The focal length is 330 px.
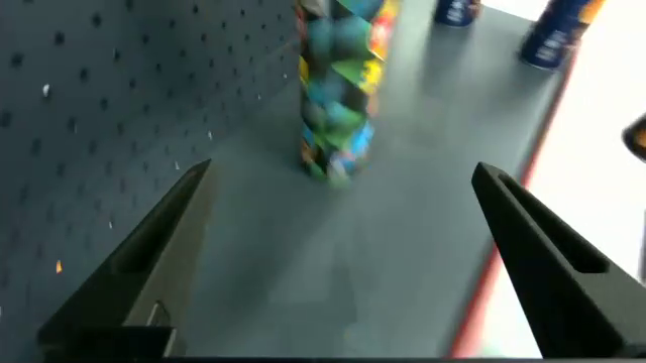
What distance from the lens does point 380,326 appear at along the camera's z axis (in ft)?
0.835

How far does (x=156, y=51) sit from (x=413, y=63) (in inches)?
12.99

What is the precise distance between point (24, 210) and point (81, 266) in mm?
77

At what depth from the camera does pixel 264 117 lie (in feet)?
1.286

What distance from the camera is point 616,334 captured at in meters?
0.065

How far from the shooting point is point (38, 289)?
0.863 feet

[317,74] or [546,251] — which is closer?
[546,251]

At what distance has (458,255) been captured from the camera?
28.7cm

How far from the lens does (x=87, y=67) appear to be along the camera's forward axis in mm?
222

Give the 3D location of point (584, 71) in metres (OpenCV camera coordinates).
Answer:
(0.362, -0.163, 0.449)

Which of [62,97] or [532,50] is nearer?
[62,97]

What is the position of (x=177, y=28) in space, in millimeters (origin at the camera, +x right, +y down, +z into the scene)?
(-116, -130, 265)

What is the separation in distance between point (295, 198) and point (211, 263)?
0.097 meters

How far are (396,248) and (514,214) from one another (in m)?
0.199

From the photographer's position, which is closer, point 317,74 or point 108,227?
point 317,74

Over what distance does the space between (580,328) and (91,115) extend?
0.958ft

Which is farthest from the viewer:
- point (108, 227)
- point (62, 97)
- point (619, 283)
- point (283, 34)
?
point (283, 34)

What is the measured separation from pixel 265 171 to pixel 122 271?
0.270 meters

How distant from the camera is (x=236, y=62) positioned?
337 mm

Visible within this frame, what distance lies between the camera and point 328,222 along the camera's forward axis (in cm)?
30.9

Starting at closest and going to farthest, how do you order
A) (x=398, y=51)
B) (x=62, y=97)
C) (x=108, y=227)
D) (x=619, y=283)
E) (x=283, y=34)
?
(x=619, y=283), (x=62, y=97), (x=108, y=227), (x=283, y=34), (x=398, y=51)

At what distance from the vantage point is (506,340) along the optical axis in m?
0.253

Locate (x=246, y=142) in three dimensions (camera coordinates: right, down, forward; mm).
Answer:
(-83, -52, 370)
